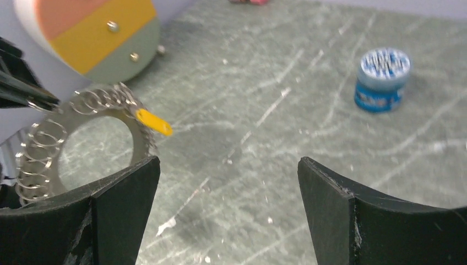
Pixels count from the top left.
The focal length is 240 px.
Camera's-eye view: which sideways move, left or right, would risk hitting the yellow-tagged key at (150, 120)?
Left.
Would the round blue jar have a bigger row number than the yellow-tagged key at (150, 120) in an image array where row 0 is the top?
No.
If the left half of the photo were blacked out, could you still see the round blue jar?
Yes.
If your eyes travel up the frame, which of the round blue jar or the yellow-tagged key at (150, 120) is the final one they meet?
The round blue jar.
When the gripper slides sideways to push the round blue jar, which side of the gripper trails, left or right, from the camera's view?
Left.
